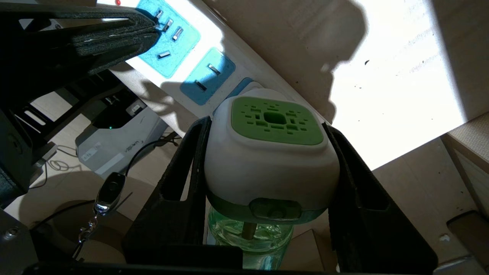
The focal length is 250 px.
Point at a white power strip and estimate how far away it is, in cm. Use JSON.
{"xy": [219, 39], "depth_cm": 14.4}
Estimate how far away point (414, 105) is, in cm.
19.7
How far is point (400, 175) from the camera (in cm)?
126.6
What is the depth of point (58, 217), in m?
1.361
